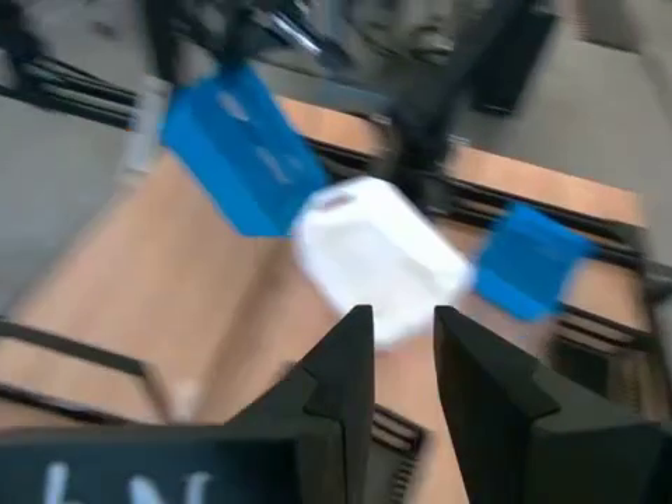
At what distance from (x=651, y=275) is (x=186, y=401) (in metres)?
0.63

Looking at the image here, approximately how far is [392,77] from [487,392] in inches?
85.28

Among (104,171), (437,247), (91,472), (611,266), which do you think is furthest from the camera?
(104,171)

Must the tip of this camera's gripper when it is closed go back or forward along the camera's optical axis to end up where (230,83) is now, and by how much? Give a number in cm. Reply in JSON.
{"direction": "forward", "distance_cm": 33.1}

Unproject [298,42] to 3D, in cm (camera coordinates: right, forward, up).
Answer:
(-3.1, 39.2, 18.2)

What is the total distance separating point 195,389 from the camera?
1.434 ft

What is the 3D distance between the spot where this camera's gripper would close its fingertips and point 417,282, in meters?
0.48

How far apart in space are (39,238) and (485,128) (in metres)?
1.92

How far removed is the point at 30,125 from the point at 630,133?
283.4 cm

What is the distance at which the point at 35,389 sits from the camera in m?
0.42

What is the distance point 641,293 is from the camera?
60.5cm

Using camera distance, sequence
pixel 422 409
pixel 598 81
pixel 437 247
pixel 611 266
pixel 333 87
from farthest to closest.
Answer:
pixel 598 81 > pixel 333 87 > pixel 611 266 > pixel 437 247 > pixel 422 409

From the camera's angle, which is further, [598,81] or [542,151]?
[598,81]

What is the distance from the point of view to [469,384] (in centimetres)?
8.5

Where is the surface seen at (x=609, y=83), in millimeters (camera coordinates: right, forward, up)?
(1707, 2655, 1052)

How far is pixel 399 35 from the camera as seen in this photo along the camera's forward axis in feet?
7.58

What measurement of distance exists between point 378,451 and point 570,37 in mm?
3494

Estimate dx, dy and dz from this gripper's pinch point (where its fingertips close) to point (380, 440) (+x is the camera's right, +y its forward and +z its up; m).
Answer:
(0.027, 0.346, -0.173)

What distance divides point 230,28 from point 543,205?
0.53m

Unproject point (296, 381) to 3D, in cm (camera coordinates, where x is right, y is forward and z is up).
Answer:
(-0.6, 6.8, -1.9)

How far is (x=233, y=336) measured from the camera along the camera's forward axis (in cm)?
52.0

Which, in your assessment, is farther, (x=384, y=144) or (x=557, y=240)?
(x=384, y=144)

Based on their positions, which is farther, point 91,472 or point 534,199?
point 534,199

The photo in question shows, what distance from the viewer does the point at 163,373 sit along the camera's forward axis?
0.44m

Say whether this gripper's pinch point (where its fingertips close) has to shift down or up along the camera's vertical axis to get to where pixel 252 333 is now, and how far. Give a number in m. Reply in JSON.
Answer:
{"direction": "down", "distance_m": 0.075}

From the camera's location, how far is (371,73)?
2.06m

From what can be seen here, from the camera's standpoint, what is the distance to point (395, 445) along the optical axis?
0.45 metres
